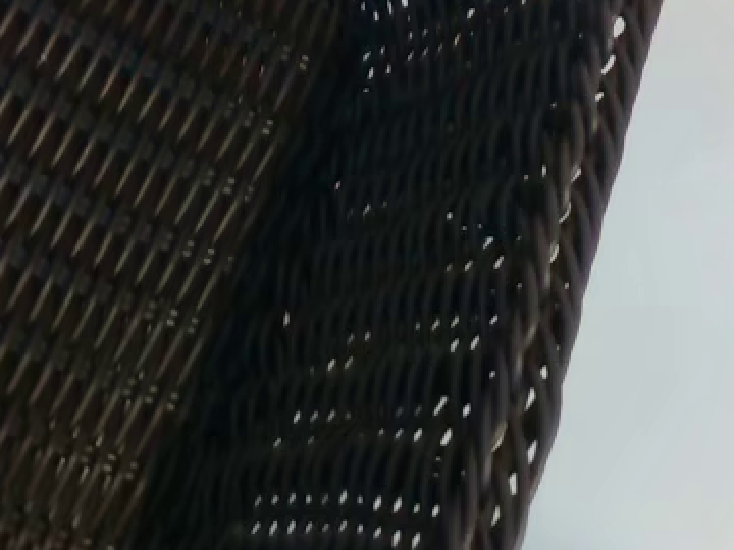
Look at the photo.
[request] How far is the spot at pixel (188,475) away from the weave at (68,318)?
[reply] roughly 0.047 m
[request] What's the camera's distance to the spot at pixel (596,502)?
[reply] roughly 0.306 m
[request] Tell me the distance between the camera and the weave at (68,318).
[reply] roughly 0.247 m
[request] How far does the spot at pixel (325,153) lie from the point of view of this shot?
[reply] roughly 0.270 m
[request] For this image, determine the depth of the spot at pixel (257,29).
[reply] roughly 0.279 m
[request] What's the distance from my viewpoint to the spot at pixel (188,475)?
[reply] roughly 0.249 m
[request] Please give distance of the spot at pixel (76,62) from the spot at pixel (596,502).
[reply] roughly 0.188 m
